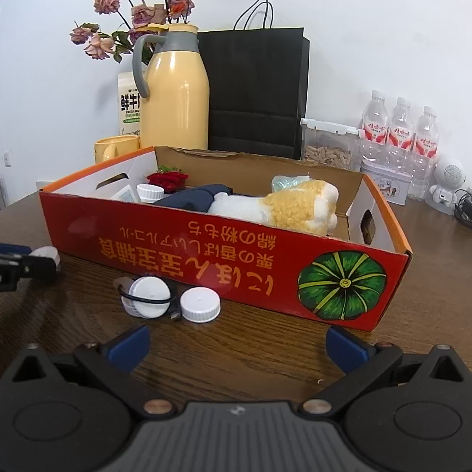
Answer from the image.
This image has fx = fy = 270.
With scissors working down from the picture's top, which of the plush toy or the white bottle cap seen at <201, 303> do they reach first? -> The plush toy
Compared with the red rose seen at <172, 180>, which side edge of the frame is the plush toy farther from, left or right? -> Left
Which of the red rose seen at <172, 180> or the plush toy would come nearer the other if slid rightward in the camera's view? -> The red rose
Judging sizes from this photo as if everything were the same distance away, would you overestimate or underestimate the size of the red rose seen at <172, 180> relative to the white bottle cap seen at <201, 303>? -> Underestimate
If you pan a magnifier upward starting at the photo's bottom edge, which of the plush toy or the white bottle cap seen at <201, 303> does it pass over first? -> The white bottle cap
